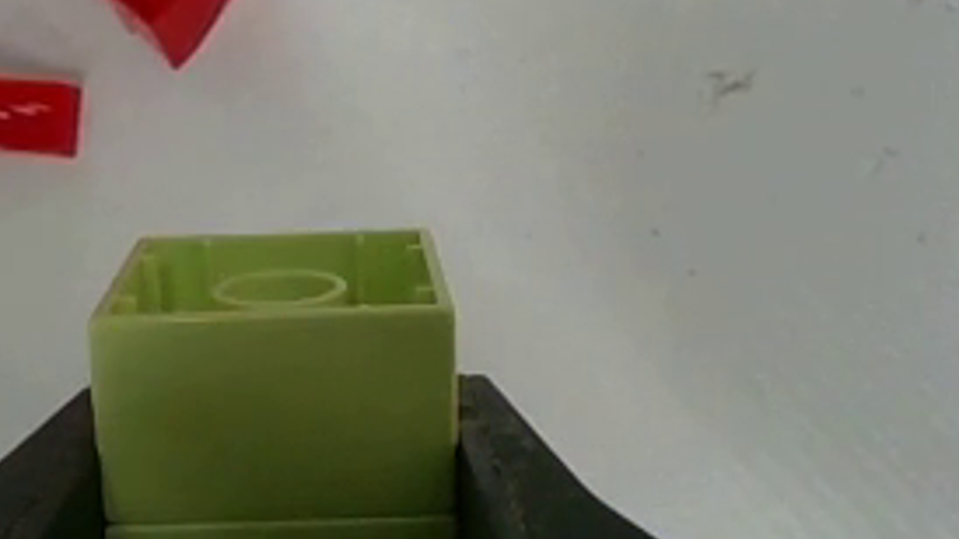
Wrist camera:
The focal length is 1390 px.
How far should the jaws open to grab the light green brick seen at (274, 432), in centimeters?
3.1 cm
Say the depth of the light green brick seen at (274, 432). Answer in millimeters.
121 mm
